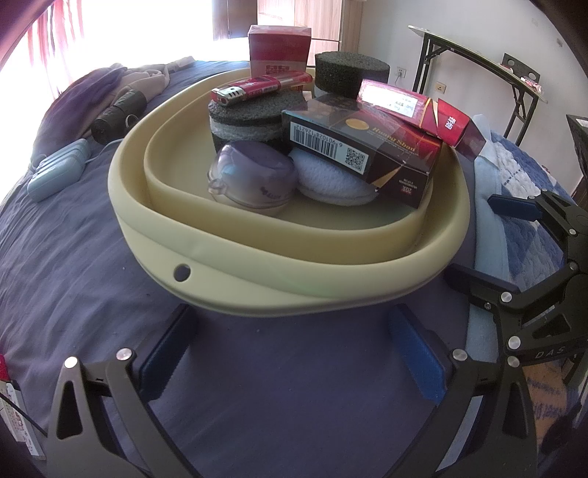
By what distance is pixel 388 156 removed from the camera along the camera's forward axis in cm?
8.9

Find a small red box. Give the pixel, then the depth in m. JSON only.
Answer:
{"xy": [279, 48], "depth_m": 0.136}

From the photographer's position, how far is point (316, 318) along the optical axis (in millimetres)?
112

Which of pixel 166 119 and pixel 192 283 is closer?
pixel 192 283

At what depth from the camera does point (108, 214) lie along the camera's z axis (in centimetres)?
13.2

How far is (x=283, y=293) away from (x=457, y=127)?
12.7 centimetres

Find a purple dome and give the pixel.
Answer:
(254, 177)

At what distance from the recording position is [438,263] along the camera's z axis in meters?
0.074

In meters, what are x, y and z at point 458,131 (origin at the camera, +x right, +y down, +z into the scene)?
(0.095, -0.062, 0.090)

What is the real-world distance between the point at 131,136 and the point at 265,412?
0.178 metres

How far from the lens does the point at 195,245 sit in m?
0.073

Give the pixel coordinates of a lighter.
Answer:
[257, 88]

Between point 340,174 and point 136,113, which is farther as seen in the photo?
point 136,113

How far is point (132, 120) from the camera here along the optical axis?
8.15 inches

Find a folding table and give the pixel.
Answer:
(478, 55)

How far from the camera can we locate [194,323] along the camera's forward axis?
0.329 feet

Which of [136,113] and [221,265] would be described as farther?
[136,113]

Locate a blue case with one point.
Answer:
(59, 173)

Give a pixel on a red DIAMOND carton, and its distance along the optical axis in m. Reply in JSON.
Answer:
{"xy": [412, 107], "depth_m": 0.102}

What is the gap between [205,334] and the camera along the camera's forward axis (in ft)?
0.340

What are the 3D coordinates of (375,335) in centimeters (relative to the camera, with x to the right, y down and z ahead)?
(4.6, 5.1, 10.8)

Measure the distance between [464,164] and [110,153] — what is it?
0.428 m

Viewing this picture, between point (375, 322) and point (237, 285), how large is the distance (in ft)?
0.269
